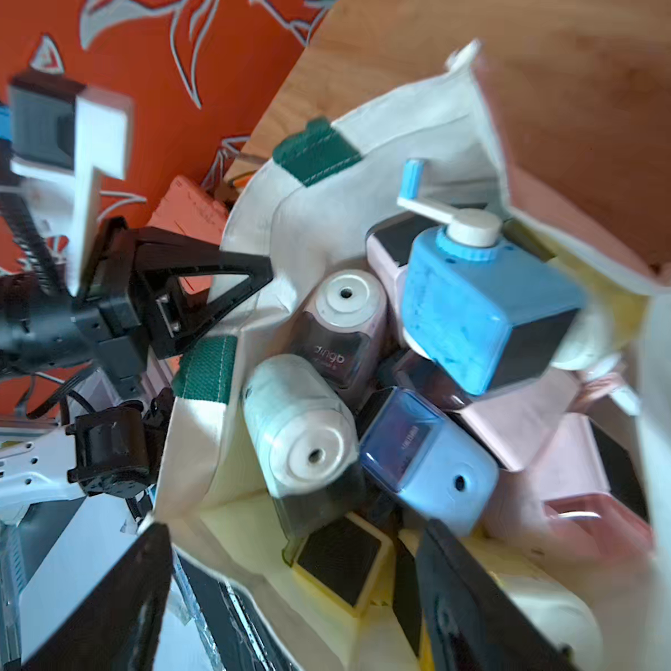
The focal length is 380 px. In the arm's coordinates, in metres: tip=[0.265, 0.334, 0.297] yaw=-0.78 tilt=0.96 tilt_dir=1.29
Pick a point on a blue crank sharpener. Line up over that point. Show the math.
Blue crank sharpener: pixel (474, 308)
Where the gripper would land: (449, 504)
Error right in the picture ≈ 0.034 m
Error up in the picture ≈ 0.086 m
Picture right, in the arm's axes = (cos(yaw), sin(yaw)) = (cos(-0.78), sin(-0.78)) = (0.711, -0.703)
Picture up, in the arm's axes = (-sin(yaw), cos(yaw)) = (0.703, 0.711)
Move = error right × picture right + error up × picture up = 0.034 × (0.711, -0.703) + 0.086 × (0.703, 0.711) = (0.085, 0.037) m
New position = tip + move = (0.265, 0.334) + (0.085, 0.037) = (0.350, 0.371) m
Distance to move = √(0.085² + 0.037²) = 0.093 m
Lined up to begin with (within 0.02 m)? 0.093 ≥ 0.02, so no
